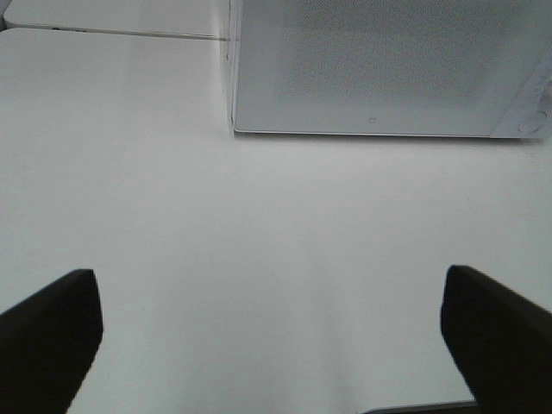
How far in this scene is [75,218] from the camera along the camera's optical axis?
1.413ft

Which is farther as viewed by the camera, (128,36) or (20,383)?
(128,36)

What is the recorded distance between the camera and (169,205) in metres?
0.452

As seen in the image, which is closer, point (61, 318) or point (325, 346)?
point (61, 318)

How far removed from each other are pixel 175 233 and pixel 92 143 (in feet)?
0.546

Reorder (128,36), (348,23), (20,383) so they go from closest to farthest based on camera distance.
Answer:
(20,383) → (348,23) → (128,36)

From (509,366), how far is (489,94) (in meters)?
0.475

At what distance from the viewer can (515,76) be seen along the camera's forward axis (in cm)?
48.1

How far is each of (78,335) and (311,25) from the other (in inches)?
14.60

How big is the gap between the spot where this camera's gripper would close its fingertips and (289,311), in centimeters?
27.7

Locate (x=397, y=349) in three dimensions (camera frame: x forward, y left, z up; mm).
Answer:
(371, -106, -140)

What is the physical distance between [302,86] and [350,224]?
0.520ft

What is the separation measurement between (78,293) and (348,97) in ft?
1.370

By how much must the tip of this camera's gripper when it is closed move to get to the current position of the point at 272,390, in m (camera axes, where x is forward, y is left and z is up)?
(0.219, 0.002, -0.128)

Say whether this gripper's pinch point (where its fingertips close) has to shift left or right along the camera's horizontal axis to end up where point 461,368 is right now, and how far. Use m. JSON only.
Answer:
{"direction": "right", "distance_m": 0.049}

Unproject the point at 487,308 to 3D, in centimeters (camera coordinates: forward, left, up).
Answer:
(10.0, -5.0, -2.8)

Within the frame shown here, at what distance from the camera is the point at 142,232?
0.427 meters

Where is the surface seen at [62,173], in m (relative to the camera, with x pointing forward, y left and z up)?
(0.468, 0.231, 0.016)

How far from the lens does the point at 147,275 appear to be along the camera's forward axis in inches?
15.60

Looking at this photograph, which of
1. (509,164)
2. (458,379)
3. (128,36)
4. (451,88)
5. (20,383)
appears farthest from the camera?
(128,36)

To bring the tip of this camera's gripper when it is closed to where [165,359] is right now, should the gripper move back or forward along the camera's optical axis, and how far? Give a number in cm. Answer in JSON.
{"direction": "forward", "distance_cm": 22.7}

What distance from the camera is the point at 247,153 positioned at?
20.23 inches

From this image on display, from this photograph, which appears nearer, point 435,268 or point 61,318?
point 61,318

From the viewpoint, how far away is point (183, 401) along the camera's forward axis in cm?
32.9

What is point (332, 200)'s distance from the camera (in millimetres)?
476

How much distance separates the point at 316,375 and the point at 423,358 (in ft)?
0.310

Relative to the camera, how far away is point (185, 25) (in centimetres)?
69.9
